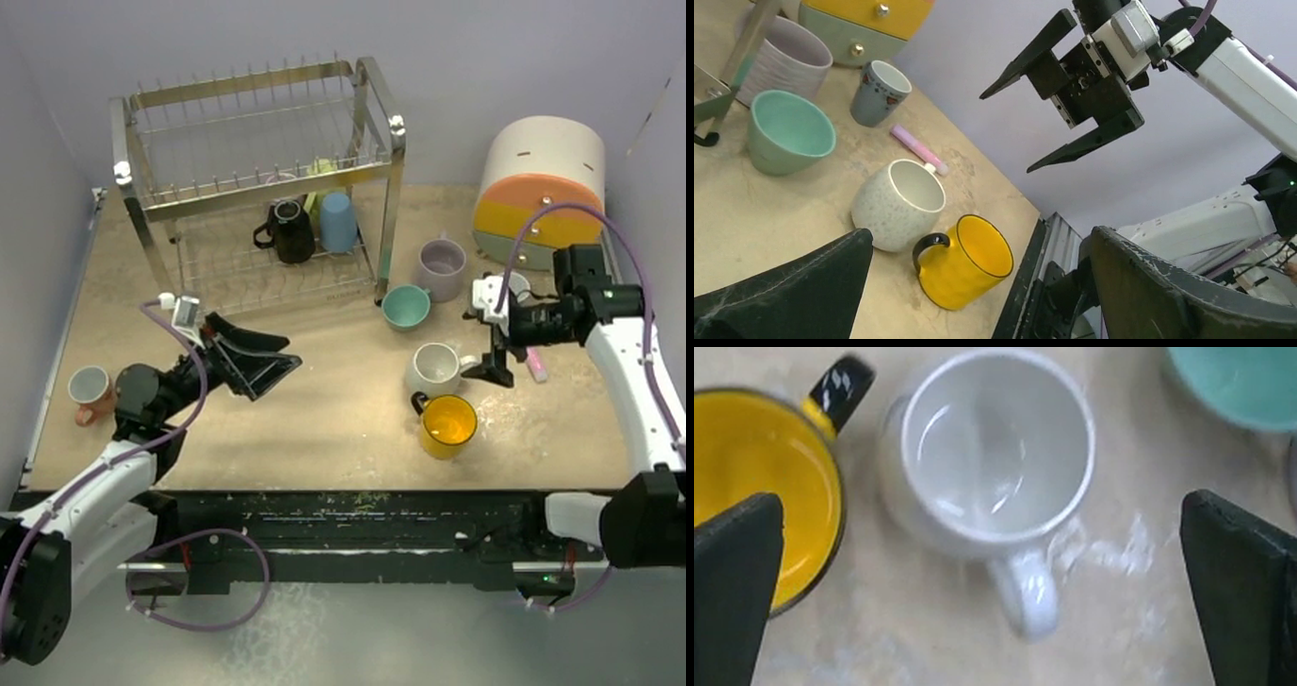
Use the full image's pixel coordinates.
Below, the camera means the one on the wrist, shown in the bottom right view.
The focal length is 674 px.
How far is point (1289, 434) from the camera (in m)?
0.379
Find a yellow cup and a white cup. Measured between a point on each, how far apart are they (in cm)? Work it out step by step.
Yellow cup: pixel (712, 488), depth ~ 29.8 cm
White cup: pixel (992, 452), depth ~ 34.7 cm
Difference in the image plane ~ 12.6 cm
Depth difference = 34.7 - 29.8 = 4.9 cm
Straight-line distance = sqrt(difference in the image plane**2 + depth difference**2) = sqrt(12.6**2 + 4.9**2) = 13.5 cm
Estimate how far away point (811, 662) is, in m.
0.324
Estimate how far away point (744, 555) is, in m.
0.127
